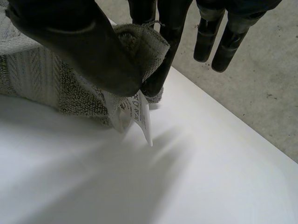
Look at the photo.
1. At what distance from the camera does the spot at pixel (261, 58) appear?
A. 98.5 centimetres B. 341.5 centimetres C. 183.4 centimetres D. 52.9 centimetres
D.
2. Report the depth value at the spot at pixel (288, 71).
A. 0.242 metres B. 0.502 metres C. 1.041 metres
B.
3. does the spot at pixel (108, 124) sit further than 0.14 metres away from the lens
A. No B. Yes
B.
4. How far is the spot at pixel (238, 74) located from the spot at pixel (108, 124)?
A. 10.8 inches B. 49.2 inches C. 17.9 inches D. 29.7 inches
C.
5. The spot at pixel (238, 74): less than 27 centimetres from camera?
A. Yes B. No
B.
